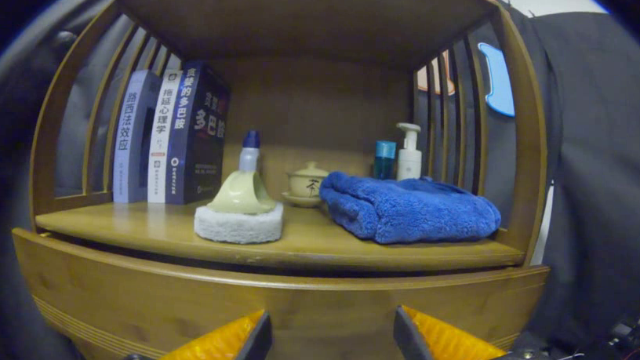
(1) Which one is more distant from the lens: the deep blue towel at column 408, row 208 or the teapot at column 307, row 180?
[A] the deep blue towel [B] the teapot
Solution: B
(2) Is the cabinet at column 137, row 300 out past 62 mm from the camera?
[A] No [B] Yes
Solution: B
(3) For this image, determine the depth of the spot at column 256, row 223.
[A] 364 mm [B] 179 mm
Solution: B
